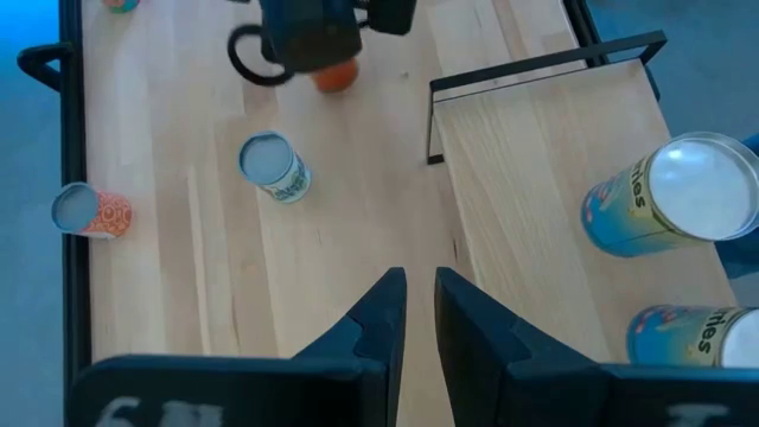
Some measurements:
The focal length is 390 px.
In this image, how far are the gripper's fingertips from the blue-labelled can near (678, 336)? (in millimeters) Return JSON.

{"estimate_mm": 239}

